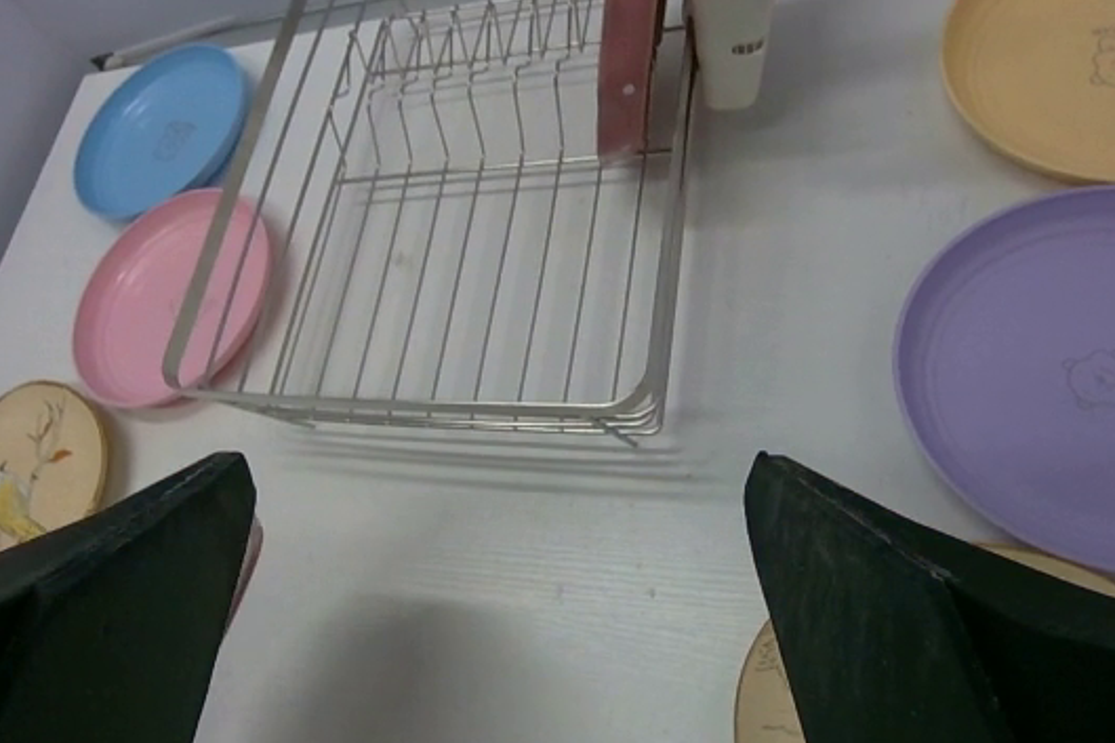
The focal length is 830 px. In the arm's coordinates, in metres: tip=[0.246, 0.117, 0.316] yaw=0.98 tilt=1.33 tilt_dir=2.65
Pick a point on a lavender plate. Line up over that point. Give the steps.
Lavender plate: at (1036, 331)
Spot straight below the gripper: (745, 653)
Offset right in the picture ≈ 0.165 m
Offset up in the picture ≈ 0.148 m
Picture right, in the arm's axes = (cos(yaw), sin(yaw)) = (cos(0.98), sin(0.98)) = (0.557, 0.830)
Picture up, in the arm's axes = (-sin(yaw), cos(yaw)) = (-0.830, 0.557)
Move = offset right × picture right + offset up × picture up = 0.165 × (0.557, 0.830) + 0.148 × (-0.830, 0.557) = (-0.031, 0.219) m
New position = tip + move = (0.246, 0.117) + (-0.031, 0.219) = (0.215, 0.336) m
Distance to move = √((-0.031)² + 0.219²) = 0.221 m
Lined up already (within 0.02 m)? 0.221 ≥ 0.02, so no
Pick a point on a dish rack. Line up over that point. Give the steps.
Dish rack: at (474, 278)
Spot straight below the gripper: (745, 653)
Offset right in the picture ≈ -0.152 m
Offset up in the picture ≈ 0.254 m
Picture right, in the arm's axes = (cos(yaw), sin(yaw)) = (cos(0.98), sin(0.98)) = (0.557, 0.830)
Picture up, in the arm's axes = (-sin(yaw), cos(yaw)) = (-0.830, 0.557)
Move = offset right × picture right + offset up × picture up = -0.152 × (0.557, 0.830) + 0.254 × (-0.830, 0.557) = (-0.295, 0.015) m
New position = tip + move = (0.246, 0.117) + (-0.295, 0.015) = (-0.049, 0.132) m
Distance to move = √((-0.295)² + 0.015²) = 0.295 m
Lined up already (within 0.02 m)? 0.295 ≥ 0.02, so no
